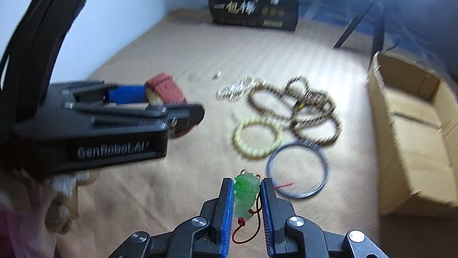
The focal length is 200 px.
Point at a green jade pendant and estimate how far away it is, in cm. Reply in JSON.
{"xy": [246, 186], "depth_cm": 12.0}
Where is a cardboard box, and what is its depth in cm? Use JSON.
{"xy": [414, 106], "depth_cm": 25.6}
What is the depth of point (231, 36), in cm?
43.8
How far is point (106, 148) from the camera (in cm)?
7.3
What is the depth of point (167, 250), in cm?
6.2
